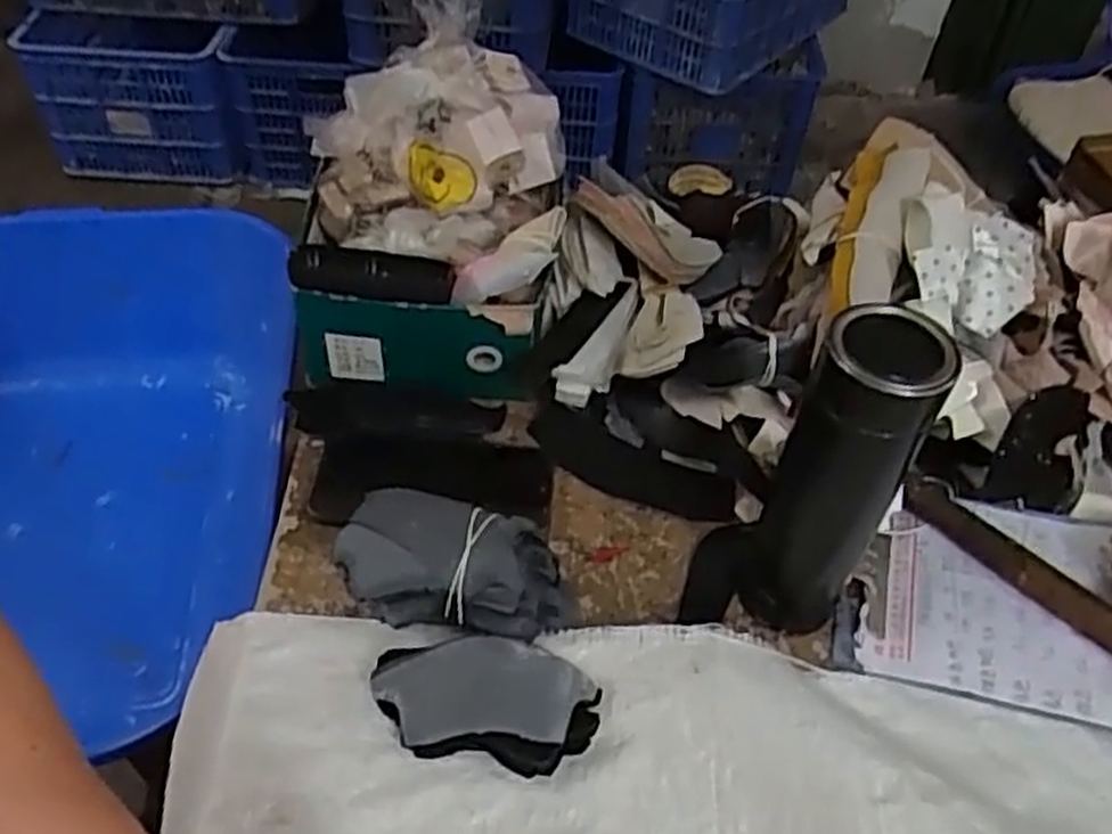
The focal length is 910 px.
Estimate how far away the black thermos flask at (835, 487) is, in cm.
51.4
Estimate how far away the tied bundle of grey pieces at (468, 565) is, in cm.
56.3
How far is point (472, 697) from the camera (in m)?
0.497
